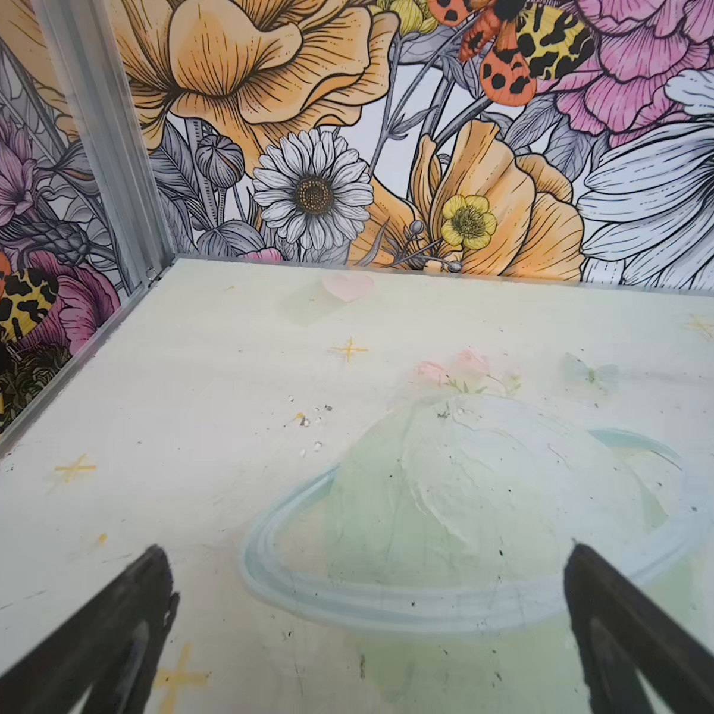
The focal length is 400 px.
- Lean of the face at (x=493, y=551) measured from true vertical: 90 degrees
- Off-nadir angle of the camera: 49 degrees
